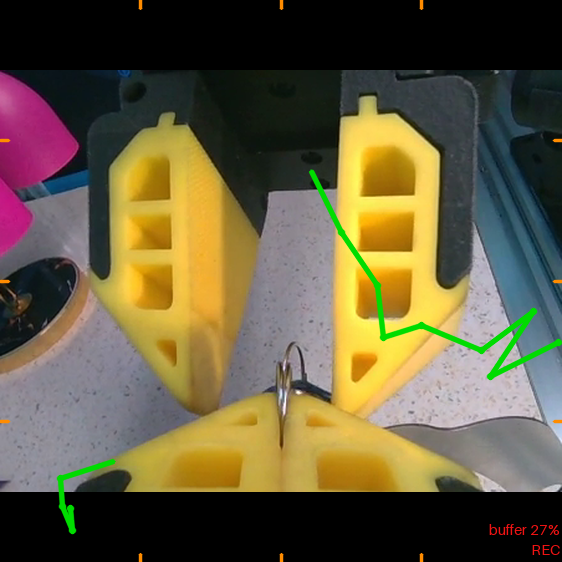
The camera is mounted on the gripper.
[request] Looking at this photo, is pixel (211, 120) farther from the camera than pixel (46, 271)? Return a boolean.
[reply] false
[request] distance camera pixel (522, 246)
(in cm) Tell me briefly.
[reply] 40.5cm, roughly.
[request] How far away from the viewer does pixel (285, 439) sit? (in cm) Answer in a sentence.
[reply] The depth is 7.5cm.
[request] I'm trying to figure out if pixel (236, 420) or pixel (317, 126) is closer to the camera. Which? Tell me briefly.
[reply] Pixel (236, 420).
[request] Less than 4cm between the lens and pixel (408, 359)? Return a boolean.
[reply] false
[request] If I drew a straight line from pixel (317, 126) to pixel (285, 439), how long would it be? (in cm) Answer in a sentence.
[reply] They're about 8.7cm apart.
